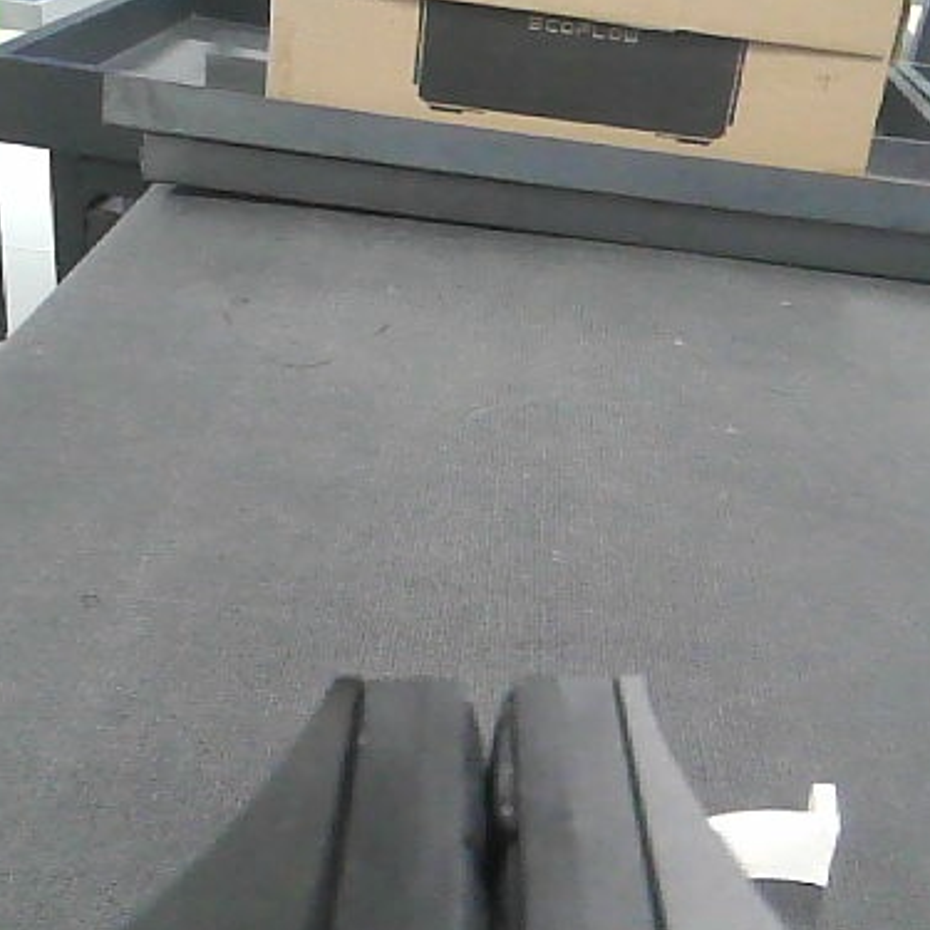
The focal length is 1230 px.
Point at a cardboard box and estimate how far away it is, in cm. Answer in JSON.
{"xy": [683, 11], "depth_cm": 90.9}
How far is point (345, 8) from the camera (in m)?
0.925
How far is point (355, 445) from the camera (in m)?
0.659
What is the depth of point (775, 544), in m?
0.616
